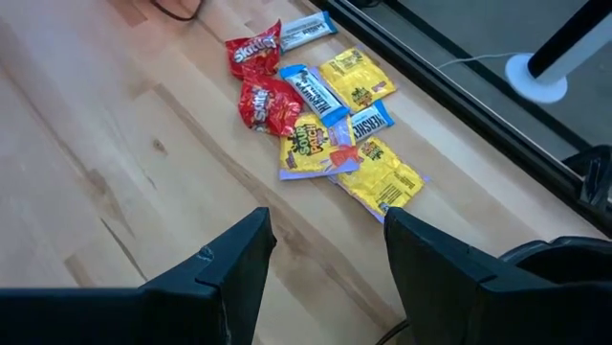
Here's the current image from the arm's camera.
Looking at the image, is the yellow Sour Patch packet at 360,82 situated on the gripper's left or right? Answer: right
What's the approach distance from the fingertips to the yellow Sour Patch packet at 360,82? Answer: ~280 mm
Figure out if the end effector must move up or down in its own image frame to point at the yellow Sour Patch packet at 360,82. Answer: up
